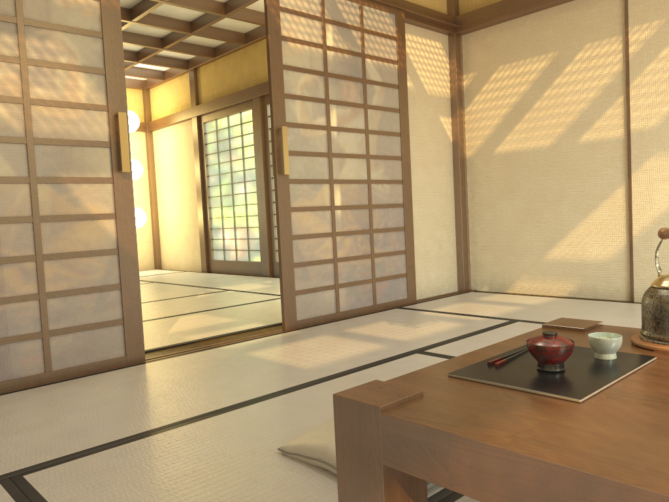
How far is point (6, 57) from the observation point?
2601 millimetres

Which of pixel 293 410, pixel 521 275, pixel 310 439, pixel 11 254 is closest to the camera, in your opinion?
pixel 310 439

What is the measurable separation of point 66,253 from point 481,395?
2.29 meters

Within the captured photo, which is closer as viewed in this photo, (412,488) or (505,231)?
(412,488)

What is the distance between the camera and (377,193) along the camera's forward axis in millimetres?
4279

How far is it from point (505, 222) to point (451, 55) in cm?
152

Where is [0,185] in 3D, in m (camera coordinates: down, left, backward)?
(-0.29, 1.49, -2.59)

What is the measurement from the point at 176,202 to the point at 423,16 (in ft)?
18.0

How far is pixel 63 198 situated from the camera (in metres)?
2.78

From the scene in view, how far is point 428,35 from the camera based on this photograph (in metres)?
4.83

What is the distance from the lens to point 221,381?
2.59m

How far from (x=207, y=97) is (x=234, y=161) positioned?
1.09 metres

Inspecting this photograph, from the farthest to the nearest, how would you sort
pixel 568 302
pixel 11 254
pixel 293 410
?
1. pixel 568 302
2. pixel 11 254
3. pixel 293 410

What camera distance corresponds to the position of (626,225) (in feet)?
13.7

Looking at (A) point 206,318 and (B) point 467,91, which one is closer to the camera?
(A) point 206,318

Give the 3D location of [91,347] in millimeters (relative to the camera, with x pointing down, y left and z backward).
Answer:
(478, 1204, -2874)

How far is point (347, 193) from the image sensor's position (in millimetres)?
4065

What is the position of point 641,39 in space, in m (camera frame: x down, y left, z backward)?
(-1.45, -2.11, -3.98)

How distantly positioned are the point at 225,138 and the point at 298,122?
4324mm

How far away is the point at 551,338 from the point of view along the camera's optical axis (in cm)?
126

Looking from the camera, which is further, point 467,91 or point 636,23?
point 467,91

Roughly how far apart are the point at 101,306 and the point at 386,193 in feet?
7.33

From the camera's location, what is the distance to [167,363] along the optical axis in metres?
2.98
